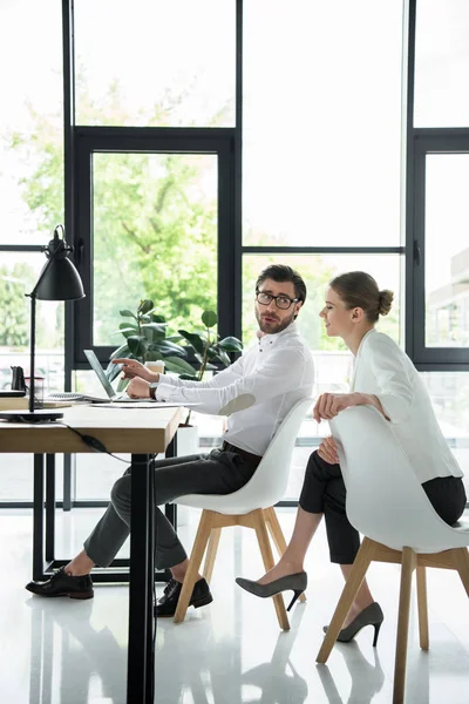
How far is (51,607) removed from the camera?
2906mm

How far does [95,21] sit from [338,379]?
8.13 feet

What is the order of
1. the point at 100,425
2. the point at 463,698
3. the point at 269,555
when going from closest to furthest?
the point at 100,425 → the point at 463,698 → the point at 269,555

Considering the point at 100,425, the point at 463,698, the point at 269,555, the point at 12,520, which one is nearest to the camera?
the point at 100,425

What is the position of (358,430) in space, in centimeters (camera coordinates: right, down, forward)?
(32, 20, 207)

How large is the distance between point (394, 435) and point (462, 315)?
2830 millimetres

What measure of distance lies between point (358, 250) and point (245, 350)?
2.86ft

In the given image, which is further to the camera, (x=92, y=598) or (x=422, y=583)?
(x=92, y=598)

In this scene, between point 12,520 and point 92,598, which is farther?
point 12,520

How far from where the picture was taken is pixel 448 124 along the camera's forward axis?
15.2ft

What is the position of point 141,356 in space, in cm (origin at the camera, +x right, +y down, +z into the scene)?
(-46, 2, 400)

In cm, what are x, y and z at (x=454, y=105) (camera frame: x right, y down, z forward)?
(126, -142, 462)

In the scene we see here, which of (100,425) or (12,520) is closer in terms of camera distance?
(100,425)

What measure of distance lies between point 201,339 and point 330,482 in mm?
1754

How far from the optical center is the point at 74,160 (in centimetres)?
461

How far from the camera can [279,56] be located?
4.64m

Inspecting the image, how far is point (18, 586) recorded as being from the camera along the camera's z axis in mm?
3168

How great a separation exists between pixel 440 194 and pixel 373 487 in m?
3.00

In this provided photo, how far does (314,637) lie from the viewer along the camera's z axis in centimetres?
262

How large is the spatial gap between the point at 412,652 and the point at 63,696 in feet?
3.52

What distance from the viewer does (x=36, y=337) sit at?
4566mm

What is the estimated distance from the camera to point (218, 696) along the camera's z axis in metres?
2.15

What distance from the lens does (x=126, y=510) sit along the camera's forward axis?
2.64m
